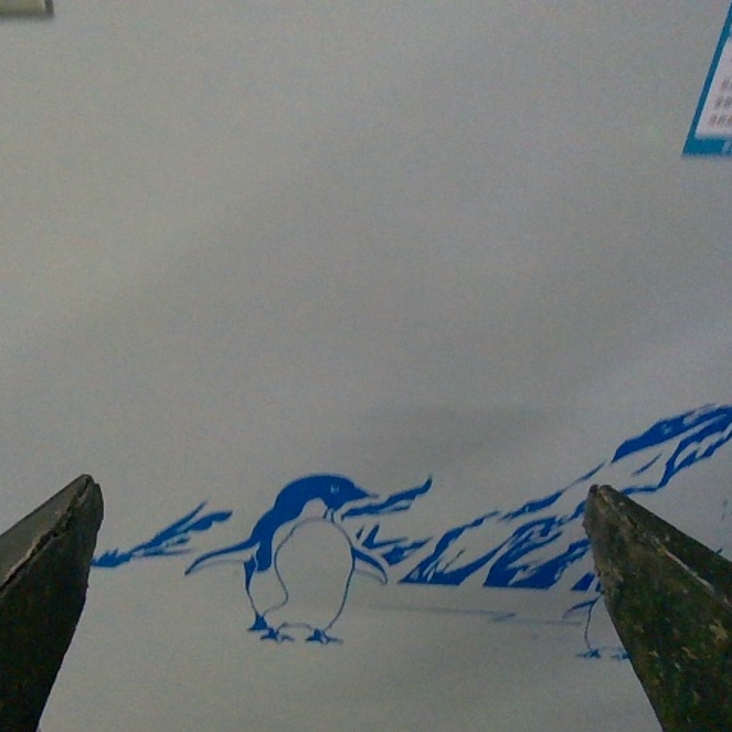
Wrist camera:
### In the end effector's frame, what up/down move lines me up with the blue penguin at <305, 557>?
Down: 164 millimeters.

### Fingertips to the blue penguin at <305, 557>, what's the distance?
Roughly 217 millimeters.

